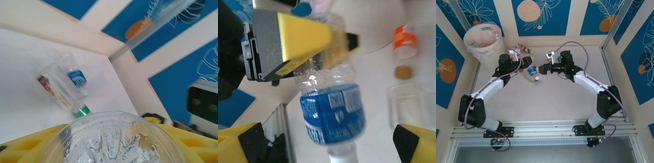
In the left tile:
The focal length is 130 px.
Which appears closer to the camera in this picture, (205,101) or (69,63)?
(205,101)

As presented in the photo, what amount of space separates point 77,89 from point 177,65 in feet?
1.798

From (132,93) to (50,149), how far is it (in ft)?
2.556

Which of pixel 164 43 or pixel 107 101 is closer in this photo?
pixel 107 101

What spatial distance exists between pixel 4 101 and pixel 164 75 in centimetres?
69.1

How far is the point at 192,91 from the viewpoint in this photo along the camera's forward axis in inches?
6.38

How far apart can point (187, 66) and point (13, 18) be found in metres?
0.735

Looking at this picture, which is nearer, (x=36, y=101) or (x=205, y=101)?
(x=205, y=101)

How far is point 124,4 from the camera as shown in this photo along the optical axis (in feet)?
1.711

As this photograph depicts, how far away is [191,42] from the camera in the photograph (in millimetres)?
660

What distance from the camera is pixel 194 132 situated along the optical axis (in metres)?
0.176

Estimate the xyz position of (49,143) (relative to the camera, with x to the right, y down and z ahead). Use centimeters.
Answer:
(-3.0, 3.1, 6.6)

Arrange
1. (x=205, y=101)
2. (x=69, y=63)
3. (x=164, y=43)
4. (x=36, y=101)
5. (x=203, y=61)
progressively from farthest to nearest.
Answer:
(x=164, y=43) → (x=203, y=61) → (x=69, y=63) → (x=36, y=101) → (x=205, y=101)

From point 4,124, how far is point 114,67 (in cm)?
69.8

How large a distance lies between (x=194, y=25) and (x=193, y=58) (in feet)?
0.533

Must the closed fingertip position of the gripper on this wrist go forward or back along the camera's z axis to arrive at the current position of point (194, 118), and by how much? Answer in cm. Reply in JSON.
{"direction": "forward", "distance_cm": 8.5}

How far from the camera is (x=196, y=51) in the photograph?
0.648m

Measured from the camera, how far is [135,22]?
0.655 meters

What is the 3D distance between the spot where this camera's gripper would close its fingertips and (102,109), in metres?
0.440

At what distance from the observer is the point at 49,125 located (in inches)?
13.13

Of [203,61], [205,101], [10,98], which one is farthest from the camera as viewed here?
[203,61]

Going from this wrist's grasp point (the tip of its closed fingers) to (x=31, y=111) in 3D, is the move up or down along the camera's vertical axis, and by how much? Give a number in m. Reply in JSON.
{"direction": "down", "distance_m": 0.038}

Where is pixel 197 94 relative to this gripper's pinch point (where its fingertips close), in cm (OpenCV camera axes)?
(10.3, -1.9, 6.4)

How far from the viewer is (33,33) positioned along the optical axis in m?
0.447

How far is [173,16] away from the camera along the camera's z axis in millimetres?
699

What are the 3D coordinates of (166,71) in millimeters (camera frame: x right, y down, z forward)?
(311, -55, 721)

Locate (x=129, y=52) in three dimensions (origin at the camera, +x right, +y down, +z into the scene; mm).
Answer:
(129, -180, 834)
